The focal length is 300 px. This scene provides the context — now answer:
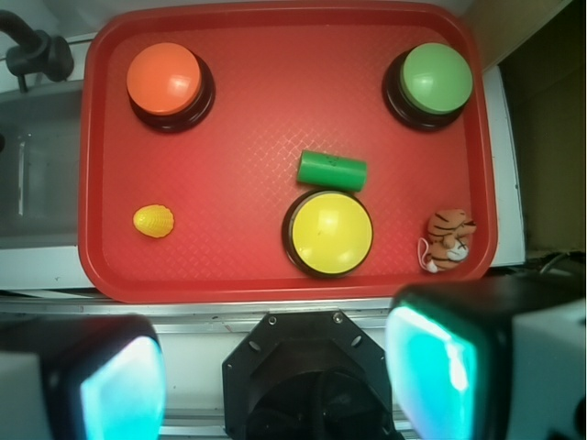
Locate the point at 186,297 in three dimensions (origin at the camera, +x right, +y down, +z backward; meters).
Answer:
(-0.083, 0.066, -0.273)

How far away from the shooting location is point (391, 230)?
0.289 metres

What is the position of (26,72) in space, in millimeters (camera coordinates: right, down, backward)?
(-254, -152, -274)

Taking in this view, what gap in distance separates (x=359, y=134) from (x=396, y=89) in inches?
2.05

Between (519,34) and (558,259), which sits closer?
(519,34)

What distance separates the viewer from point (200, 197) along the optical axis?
11.42 inches

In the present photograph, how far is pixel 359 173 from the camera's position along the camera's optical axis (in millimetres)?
263

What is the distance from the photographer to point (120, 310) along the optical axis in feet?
0.921

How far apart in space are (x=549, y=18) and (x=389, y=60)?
0.140m

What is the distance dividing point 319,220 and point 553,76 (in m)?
0.272

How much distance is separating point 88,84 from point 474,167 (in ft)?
1.275

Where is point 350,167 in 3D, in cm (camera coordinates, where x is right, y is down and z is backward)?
(6.3, -5.0, -26.4)

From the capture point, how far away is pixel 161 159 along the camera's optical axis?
0.957 feet

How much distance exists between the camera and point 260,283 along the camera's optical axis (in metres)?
0.283

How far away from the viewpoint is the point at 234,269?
288 millimetres

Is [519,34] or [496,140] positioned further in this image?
[496,140]

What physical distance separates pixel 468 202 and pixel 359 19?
214mm

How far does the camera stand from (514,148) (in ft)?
1.001

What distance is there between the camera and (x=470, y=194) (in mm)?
290

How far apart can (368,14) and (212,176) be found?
0.227 meters
